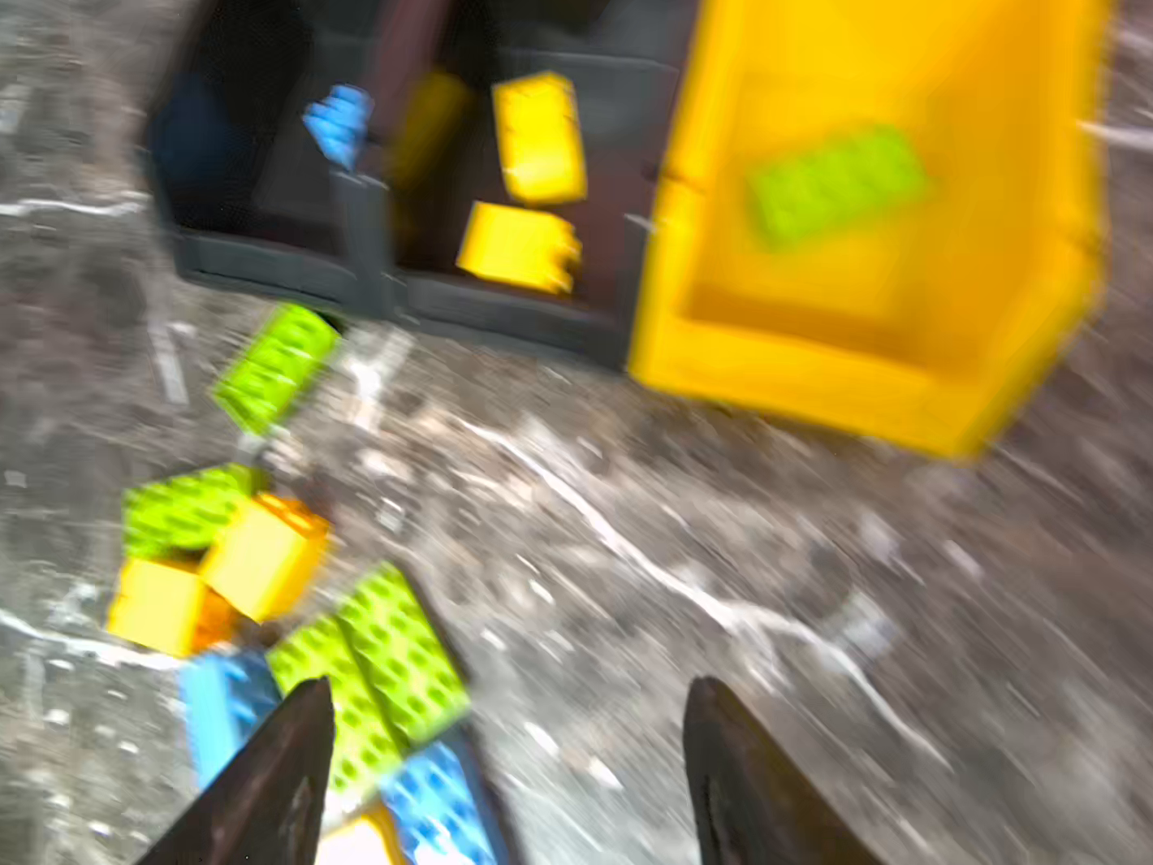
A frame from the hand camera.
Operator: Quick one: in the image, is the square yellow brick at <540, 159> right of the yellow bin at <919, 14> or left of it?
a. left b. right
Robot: a
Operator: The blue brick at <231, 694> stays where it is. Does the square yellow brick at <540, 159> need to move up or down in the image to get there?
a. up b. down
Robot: b
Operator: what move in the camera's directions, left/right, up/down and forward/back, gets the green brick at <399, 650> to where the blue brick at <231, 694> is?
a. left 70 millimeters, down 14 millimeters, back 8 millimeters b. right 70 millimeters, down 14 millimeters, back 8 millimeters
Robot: a
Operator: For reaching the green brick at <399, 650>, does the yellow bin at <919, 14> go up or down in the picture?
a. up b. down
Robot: b
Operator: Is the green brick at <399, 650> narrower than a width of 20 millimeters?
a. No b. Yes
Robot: a
